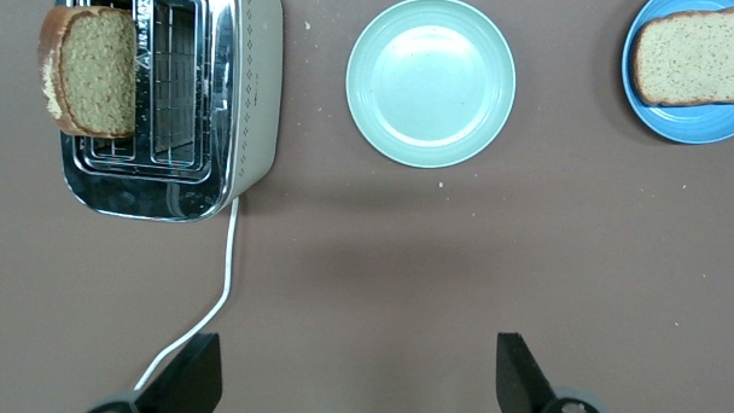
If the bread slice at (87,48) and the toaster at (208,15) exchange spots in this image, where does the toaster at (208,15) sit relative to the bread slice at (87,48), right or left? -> left
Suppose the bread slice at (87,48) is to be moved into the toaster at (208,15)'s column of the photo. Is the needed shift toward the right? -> yes
